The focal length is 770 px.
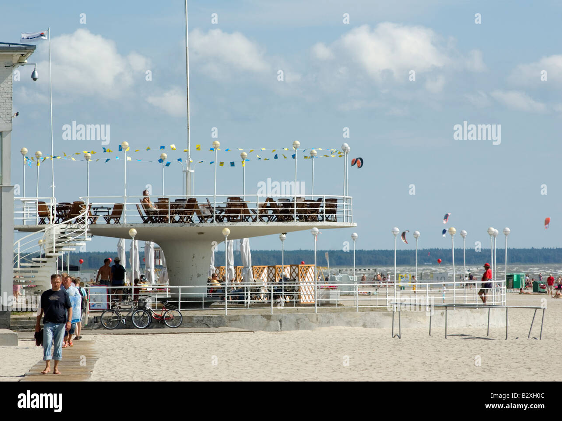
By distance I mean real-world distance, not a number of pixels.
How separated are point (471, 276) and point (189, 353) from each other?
4511 centimetres

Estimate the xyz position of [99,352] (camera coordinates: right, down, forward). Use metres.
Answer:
(-3.38, 2.65, 14.32)

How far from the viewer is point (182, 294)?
20.5m

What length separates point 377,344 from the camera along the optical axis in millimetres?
16172

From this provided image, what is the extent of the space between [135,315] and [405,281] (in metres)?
38.8

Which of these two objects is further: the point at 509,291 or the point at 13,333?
the point at 509,291

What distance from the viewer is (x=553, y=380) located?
11.0m

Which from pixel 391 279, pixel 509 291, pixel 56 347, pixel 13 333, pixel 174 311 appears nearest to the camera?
pixel 56 347

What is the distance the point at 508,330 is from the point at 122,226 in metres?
10.7

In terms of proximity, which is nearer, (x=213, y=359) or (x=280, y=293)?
(x=213, y=359)

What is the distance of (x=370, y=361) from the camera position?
13484 millimetres

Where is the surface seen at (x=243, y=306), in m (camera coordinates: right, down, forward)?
(-1.03, 2.67, 21.33)

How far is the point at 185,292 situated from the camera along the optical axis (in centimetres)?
2242

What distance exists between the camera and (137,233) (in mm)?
21797

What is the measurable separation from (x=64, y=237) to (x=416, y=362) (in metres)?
11.4

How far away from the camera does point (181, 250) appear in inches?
890

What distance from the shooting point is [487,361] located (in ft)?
44.0

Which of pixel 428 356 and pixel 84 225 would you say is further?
pixel 84 225

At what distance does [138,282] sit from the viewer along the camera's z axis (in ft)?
88.4

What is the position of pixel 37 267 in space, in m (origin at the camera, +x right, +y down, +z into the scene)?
(-6.29, 1.48, 19.84)

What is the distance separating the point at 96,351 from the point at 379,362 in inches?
205

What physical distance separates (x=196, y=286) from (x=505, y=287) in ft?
32.3

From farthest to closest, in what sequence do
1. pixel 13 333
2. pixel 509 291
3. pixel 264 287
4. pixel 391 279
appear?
pixel 391 279
pixel 509 291
pixel 264 287
pixel 13 333
